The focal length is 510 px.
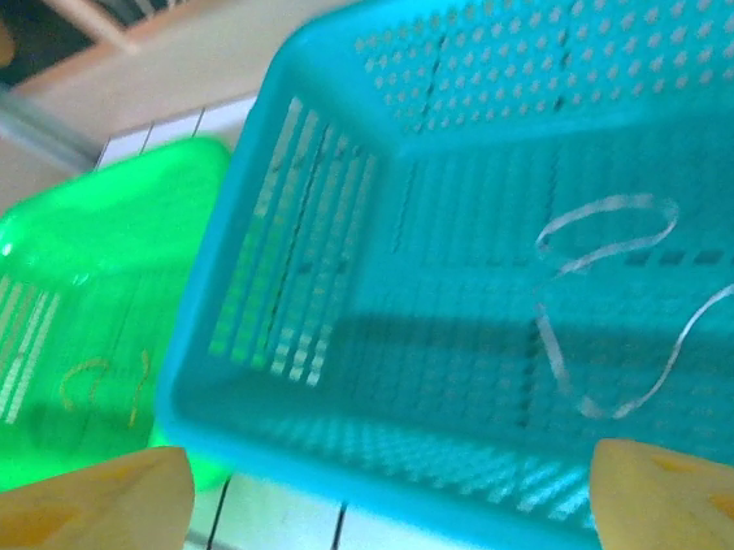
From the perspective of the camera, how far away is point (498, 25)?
273 mm

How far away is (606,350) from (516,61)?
166 mm

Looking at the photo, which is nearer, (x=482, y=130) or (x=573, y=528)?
(x=573, y=528)

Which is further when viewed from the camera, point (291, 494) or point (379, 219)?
point (379, 219)

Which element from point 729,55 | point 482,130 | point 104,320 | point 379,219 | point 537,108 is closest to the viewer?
point 729,55

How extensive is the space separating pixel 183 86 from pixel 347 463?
48.6cm

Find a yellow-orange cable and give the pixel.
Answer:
(137, 388)

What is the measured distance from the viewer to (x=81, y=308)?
54.6 centimetres

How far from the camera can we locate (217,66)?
50.6cm

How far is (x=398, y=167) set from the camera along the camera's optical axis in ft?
1.209

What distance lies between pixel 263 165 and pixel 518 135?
0.528 feet

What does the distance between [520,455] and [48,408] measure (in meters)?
0.466

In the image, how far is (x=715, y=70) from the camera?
25.2 centimetres

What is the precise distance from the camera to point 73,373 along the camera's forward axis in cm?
50.2

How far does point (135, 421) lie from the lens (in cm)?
42.3

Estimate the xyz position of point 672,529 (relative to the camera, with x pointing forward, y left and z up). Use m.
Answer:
(0.066, -0.041, -0.034)

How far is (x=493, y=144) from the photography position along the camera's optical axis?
33.5cm

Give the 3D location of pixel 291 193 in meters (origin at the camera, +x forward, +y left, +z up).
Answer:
(0.319, 0.046, 0.050)
